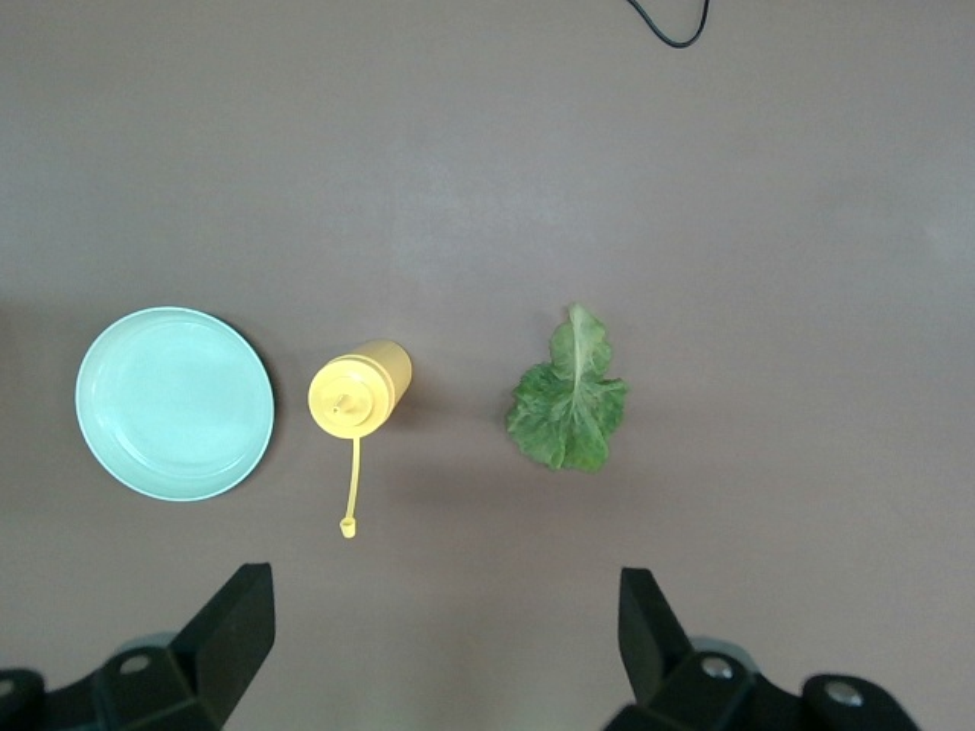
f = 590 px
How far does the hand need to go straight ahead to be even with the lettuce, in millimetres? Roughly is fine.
428
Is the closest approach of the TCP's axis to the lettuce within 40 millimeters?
Nope
